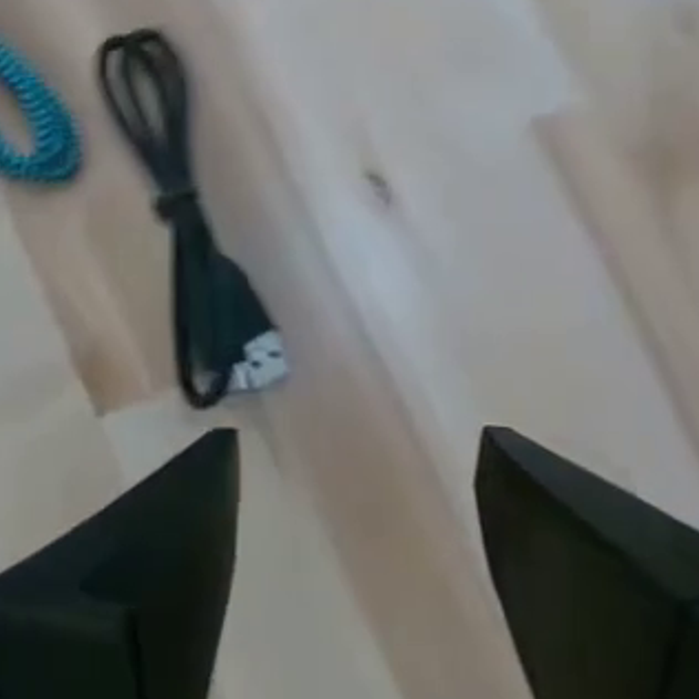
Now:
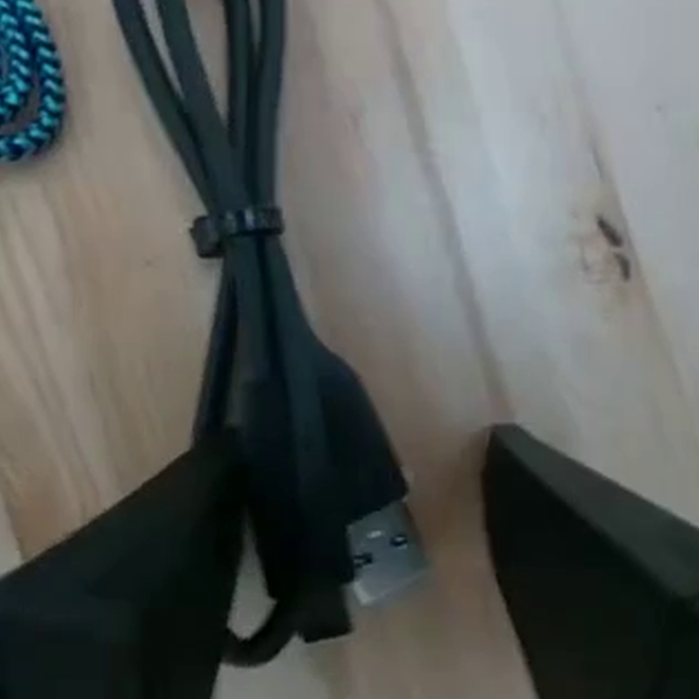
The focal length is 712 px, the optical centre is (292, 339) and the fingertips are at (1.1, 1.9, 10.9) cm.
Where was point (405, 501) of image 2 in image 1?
[278, 334]
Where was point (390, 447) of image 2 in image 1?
[263, 306]
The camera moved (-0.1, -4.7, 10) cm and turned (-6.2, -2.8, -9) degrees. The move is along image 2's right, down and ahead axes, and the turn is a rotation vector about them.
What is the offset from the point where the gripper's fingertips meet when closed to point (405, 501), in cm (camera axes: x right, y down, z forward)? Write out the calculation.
In image 1: (278, 334)
Lens distortion: small
With the camera's turn undone = (278, 334) rotated by (6.2, 2.8, 9) degrees = (320, 257)
Disparity in y = 257 - 501 = -244 px
Pixels from centre = 257 - 339 = -82 px
Depth = (focal length * move down - pixels from centre * move ahead) / disparity = (712 * (-4.7) - (-82) * 10) / (-244) = (-3346.4 - (-820)) / (-244) = -2526.4 / (-244) = 10.4 cm
Right of the camera = (x - centre x) * depth / focal length = (405 - 292) * 10.4 / 712 = 1.7 cm
Down from the camera = (y - centre y) * depth / focal length = (501 - 339) * 10.4 / 712 = 2.4 cm
From the fingertips = (right, down, depth) - fingertips = (1.7, 2.4, 10.4) - (1.1, 1.9, 10.9) = (0.6, 0.5, -0.5) cm
Would closing now pinch that exact spot? yes
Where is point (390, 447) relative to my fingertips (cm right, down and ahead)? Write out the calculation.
In image 1: (263, 306)
Lens distortion: small
With the camera's turn undone = (263, 306) rotated by (6.2, 2.8, 9) degrees = (309, 227)
Disparity in y = 227 - 447 = -220 px
Pixels from centre = 227 - 339 = -112 px
Depth = (focal length * move down - pixels from centre * move ahead) / disparity = (712 * (-4.7) - (-112) * 10) / (-220) = (-3346.4 - (-1120)) / (-220) = -2226.4 / (-220) = 10.1 cm
Right of the camera = (x - centre x) * depth / focal length = (390 - 292) * 10.1 / 712 = 1.4 cm
Down from the camera = (y - centre y) * depth / focal length = (447 - 339) * 10.1 / 712 = 1.5 cm
From the fingertips = (right, down, depth) - fingertips = (1.4, 1.5, 10.1) - (1.1, 1.9, 10.9) = (0.3, -0.4, -0.8) cm
Would closing now pinch that exact spot? yes
